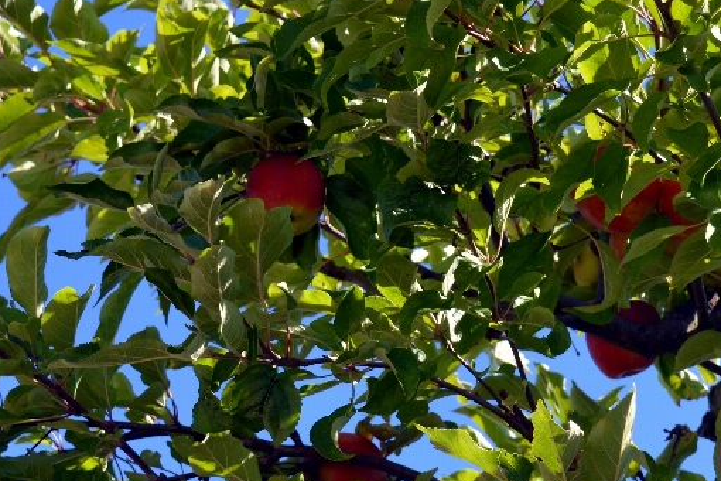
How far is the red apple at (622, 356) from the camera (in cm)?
369.7
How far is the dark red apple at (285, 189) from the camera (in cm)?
287.3
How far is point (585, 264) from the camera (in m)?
3.34
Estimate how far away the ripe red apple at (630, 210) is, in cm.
295.5
